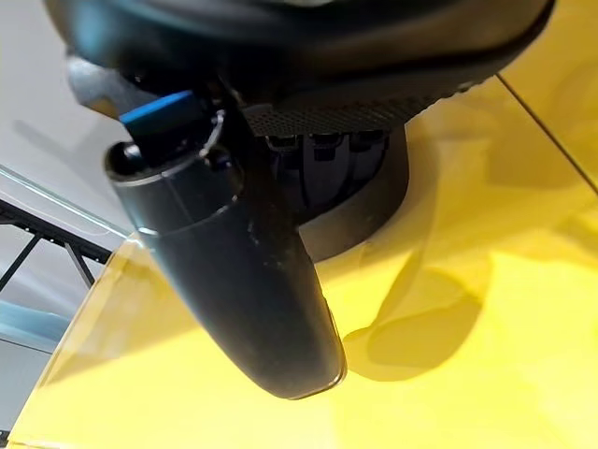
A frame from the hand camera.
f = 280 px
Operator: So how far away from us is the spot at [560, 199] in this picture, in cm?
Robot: about 12.2 cm
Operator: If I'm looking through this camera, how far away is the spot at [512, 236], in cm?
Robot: about 12.6 cm
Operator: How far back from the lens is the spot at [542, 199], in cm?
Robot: about 12.7 cm
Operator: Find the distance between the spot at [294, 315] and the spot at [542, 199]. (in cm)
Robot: about 13.2 cm
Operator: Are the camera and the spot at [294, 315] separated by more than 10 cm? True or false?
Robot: false
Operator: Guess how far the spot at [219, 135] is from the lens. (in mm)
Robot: about 49 mm
